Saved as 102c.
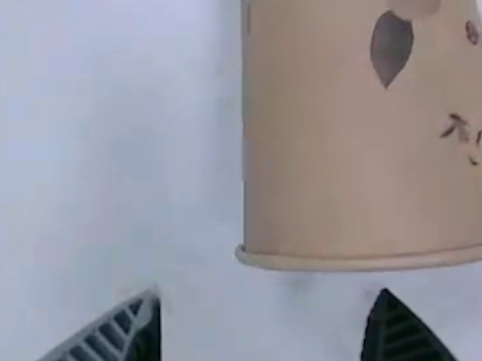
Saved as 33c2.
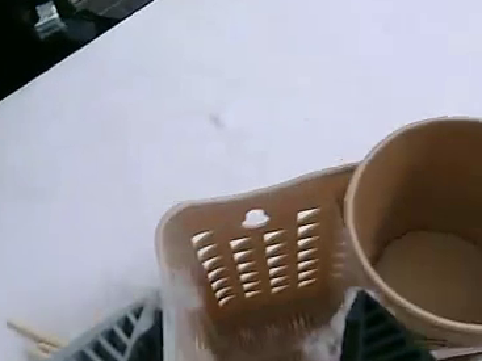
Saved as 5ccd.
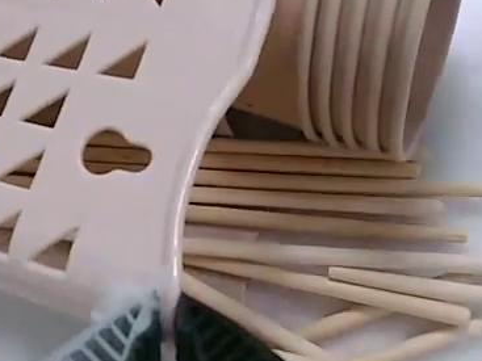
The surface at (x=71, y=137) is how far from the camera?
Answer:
13.5 cm
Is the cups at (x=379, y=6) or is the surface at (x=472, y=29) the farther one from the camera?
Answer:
the surface at (x=472, y=29)
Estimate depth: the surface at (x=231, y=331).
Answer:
12.1 cm
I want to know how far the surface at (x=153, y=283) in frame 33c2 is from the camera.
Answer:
35.3 cm
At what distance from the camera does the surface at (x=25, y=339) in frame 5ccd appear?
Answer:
17.7 cm
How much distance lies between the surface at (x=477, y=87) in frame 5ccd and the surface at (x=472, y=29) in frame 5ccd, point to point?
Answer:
1.7 cm
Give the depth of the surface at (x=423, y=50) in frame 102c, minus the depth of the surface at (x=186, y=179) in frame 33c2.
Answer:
-25.1 cm
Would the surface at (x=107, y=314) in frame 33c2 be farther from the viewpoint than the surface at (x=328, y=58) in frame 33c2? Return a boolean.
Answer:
false
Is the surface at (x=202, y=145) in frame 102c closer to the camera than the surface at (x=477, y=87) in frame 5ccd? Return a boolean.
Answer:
false
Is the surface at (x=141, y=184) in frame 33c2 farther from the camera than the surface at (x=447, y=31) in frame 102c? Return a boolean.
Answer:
true
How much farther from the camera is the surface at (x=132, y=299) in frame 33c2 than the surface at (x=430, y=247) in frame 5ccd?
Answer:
17.7 cm
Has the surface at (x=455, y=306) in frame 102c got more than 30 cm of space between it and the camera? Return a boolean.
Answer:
false
